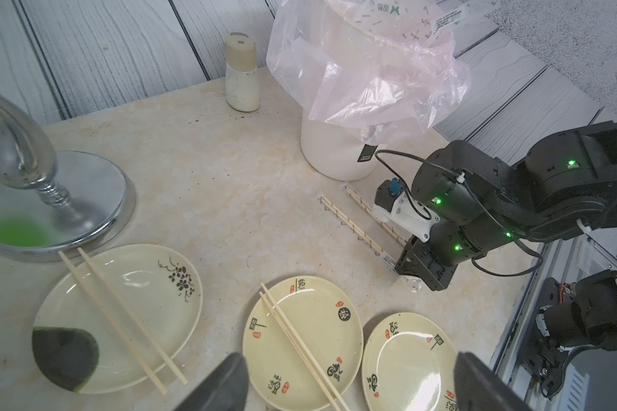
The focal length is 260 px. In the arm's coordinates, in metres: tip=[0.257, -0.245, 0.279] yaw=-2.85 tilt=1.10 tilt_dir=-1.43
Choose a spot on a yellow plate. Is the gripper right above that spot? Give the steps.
Yellow plate: pixel (409, 351)
Spot straight below the gripper: (281, 395)
Offset right in the picture ~ 0.170 m
Offset up in the picture ~ 0.049 m
Picture right, in the arm's axes = (cos(yaw), sin(yaw)) = (cos(-2.85), sin(-2.85)) = (-0.958, -0.287)
Picture up, in the arm's axes = (-sin(yaw), cos(yaw)) = (0.287, -0.958)
Move = offset right * picture right + offset up * picture up = 0.170 * (-0.958, -0.287) + 0.049 * (0.287, -0.958) = (-0.149, -0.096) m
Goal = tip + move = (0.257, -0.245) + (-0.149, -0.096) = (0.108, -0.341) m
Length of the move = sqrt((-0.149)**2 + (-0.096)**2) = 0.177 m
Lined up (within 0.02 m)? 0.177 >= 0.02, so no
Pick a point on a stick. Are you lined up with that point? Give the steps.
Stick: pixel (69, 264)
Spot straight below the gripper: (281, 395)
Offset right in the picture ~ -0.250 m
Offset up in the picture ~ 0.114 m
Picture right, in the arm's axes = (cos(yaw), sin(yaw)) = (cos(-2.85), sin(-2.85)) = (-0.958, -0.287)
Picture up, in the arm's axes = (-sin(yaw), cos(yaw)) = (0.287, -0.958)
Move = offset right * picture right + offset up * picture up = -0.250 * (-0.958, -0.287) + 0.114 * (0.287, -0.958) = (0.272, -0.037) m
Goal = tip + move = (0.257, -0.245) + (0.272, -0.037) = (0.529, -0.282) m
Length of the move = sqrt(0.272**2 + (-0.037)**2) = 0.275 m
Lined up (within 0.02 m)? 0.275 >= 0.02, so no
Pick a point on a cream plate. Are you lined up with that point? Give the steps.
Cream plate: pixel (84, 359)
Spot straight below the gripper: (281, 395)
Offset right in the picture ~ -0.202 m
Offset up in the picture ~ 0.028 m
Picture right, in the arm's axes = (cos(yaw), sin(yaw)) = (cos(-2.85), sin(-2.85)) = (-0.958, -0.287)
Picture up, in the arm's axes = (-sin(yaw), cos(yaw)) = (0.287, -0.958)
Move = offset right * picture right + offset up * picture up = -0.202 * (-0.958, -0.287) + 0.028 * (0.287, -0.958) = (0.202, 0.031) m
Goal = tip + move = (0.257, -0.245) + (0.202, 0.031) = (0.459, -0.214) m
Length of the move = sqrt(0.202**2 + 0.031**2) = 0.204 m
Lined up (within 0.02 m)? 0.204 >= 0.02, so no
